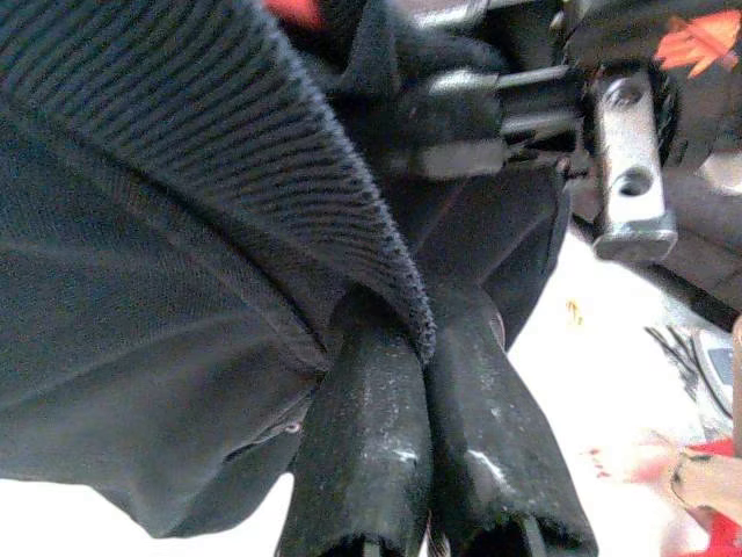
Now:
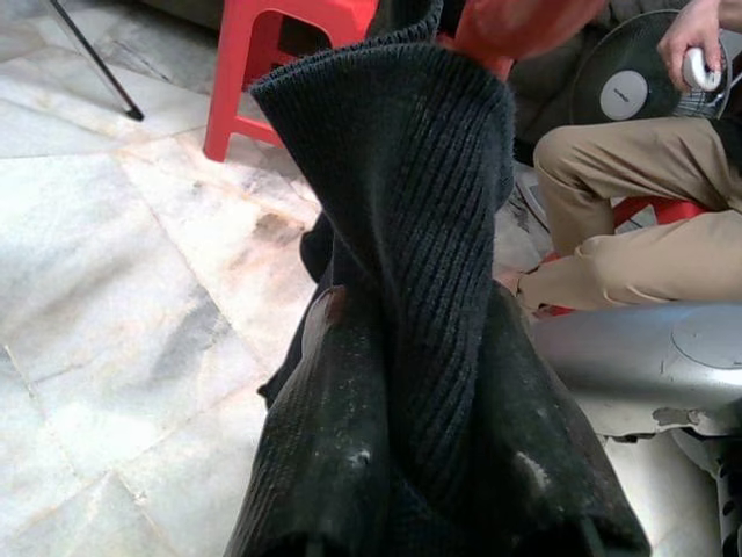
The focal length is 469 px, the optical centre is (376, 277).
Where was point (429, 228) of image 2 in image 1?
moved
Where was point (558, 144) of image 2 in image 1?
out of view
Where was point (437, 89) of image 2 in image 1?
moved
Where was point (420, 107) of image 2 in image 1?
moved
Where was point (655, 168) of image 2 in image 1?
out of view
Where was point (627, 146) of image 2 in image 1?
out of view
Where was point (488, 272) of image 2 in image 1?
on the gripper
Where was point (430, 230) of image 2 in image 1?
moved
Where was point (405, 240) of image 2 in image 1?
moved
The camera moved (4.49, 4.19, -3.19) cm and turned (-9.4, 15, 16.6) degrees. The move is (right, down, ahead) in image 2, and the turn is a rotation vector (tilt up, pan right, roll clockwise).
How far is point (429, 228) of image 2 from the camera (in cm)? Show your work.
In image 1: it moved, so can't triangulate
Depth by eye: about 6.2 cm
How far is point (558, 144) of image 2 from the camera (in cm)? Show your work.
In image 1: out of view, so can't triangulate
Depth by eye: about 89.7 cm
